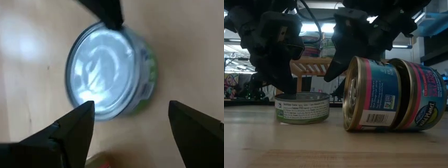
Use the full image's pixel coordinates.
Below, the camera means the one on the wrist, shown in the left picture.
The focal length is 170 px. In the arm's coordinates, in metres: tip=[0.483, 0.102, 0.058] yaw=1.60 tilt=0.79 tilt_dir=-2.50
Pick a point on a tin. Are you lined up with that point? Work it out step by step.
Tin: at (103, 72)
Where the gripper would land if lowered vertically: (158, 114)
Error right in the picture ≈ -0.030 m
Error up in the picture ≈ 0.033 m
Picture right, in the arm's axes = (cos(yaw), sin(yaw)) = (cos(1.60), sin(1.60)) = (-0.029, 1.000)
Picture up, in the arm's axes = (-sin(yaw), cos(yaw)) = (-1.000, -0.029)
Move = error right × picture right + error up × picture up = -0.030 × (-0.029, 1.000) + 0.033 × (-1.000, -0.029) = (-0.032, -0.031) m
New position = tip + move = (0.483, 0.102) + (-0.032, -0.031) = (0.451, 0.071) m
Distance to move = √((-0.032)² + (-0.031)²) = 0.045 m
Lined up (within 0.02 m)? 0.045 ≥ 0.02, so no
